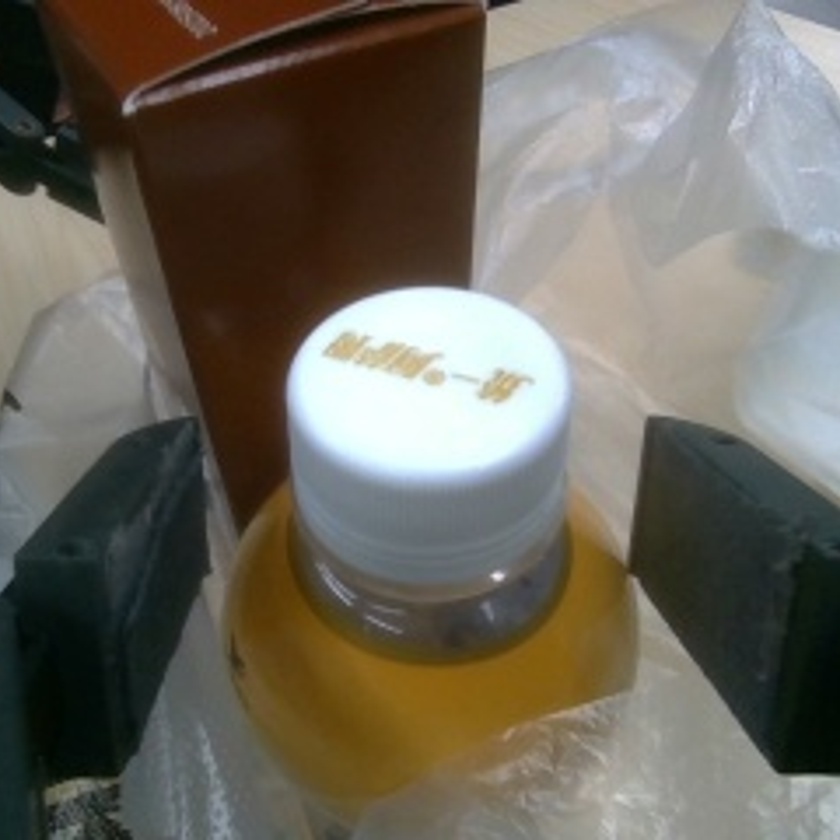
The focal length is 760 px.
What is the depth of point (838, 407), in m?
0.22
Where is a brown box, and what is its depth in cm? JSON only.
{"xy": [278, 113], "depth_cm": 8.9}
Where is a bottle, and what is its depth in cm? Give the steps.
Location: (432, 607)
Opposite edges: (308, 339), (500, 728)
Size in pixels = √((500 − 308)² + (728 − 339)²) = 434 px
True size ≈ 4.3 cm
Depth = focal length × true size / size in pixels = 760 × 4.3 / 434 = 7.5 cm
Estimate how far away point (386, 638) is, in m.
0.09
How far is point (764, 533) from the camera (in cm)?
7.4
